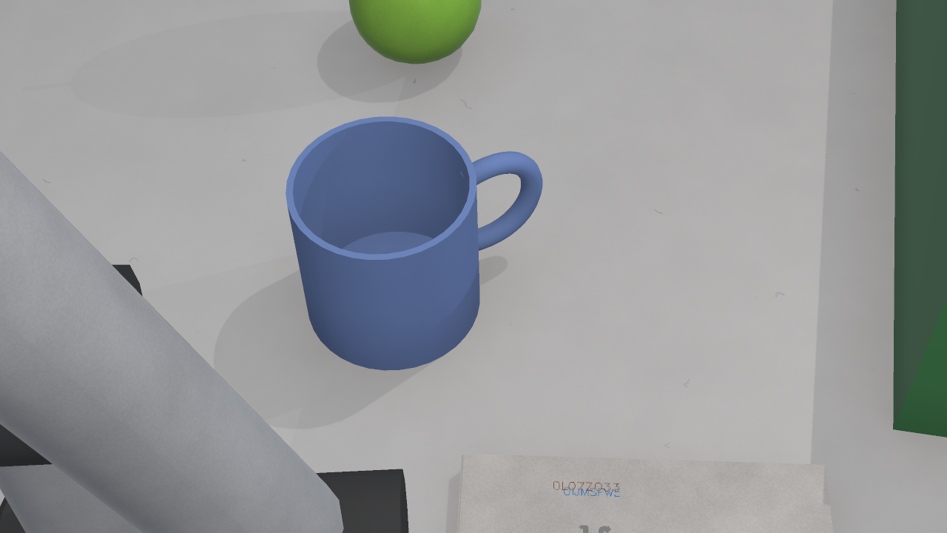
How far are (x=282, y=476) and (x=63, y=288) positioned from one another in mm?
120

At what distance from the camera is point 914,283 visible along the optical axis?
60.5 centimetres

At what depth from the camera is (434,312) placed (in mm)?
608

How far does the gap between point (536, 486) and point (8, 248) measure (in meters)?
0.30

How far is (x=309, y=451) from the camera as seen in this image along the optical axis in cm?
60.7

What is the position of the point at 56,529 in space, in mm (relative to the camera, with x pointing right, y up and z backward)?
(-150, -95, -502)

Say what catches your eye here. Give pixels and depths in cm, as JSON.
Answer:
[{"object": "mug", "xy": [392, 211], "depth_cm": 66.6}]

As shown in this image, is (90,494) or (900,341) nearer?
(90,494)

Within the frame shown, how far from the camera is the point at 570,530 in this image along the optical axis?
0.57 meters

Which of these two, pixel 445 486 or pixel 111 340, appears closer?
pixel 111 340

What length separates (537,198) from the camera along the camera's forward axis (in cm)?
64.3

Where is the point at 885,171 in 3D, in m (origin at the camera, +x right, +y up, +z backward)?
(0.206, 0.048, -0.700)

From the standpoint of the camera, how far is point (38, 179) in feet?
2.33

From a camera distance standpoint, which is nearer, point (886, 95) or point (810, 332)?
point (810, 332)

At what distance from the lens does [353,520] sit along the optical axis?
0.48 metres

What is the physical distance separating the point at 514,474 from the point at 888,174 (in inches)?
10.22

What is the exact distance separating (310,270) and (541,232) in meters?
0.13

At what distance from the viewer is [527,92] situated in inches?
29.14
